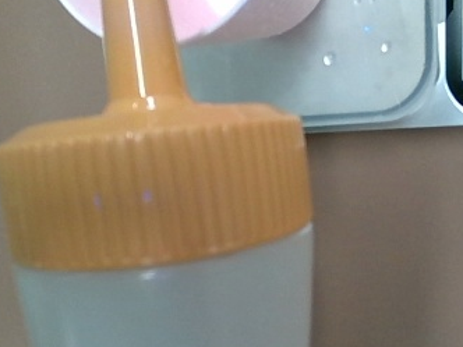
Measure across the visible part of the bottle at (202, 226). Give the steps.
Physical size ≈ 4.8 cm
Edges: (12, 246), (310, 216)
Size in pixels = √((310 - 12)² + (246 - 216)²) = 300 px
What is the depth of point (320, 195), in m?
0.261
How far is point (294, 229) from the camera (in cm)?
8.9
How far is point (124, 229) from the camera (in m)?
0.074
